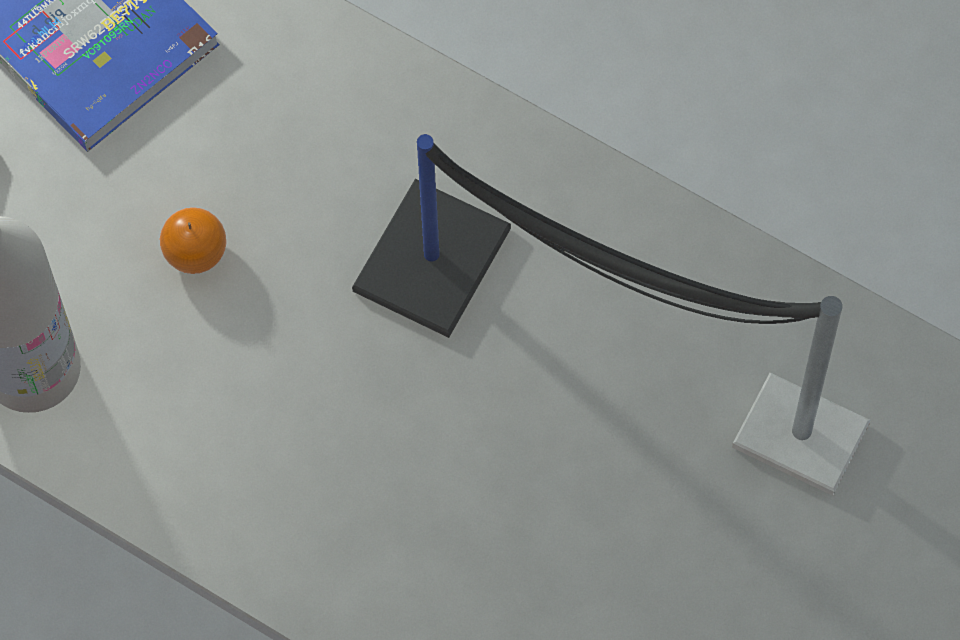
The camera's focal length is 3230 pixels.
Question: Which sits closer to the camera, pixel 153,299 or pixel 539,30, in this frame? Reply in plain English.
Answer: In the comparison between pixel 153,299 and pixel 539,30, the closer to the camera is pixel 153,299.

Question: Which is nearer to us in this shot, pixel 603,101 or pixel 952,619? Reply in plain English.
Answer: Of the two, pixel 603,101 and pixel 952,619, the one nearest the camera is pixel 952,619.

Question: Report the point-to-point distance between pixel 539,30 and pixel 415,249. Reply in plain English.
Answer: A string stretched from pixel 539,30 to pixel 415,249 would measure 0.86 metres.

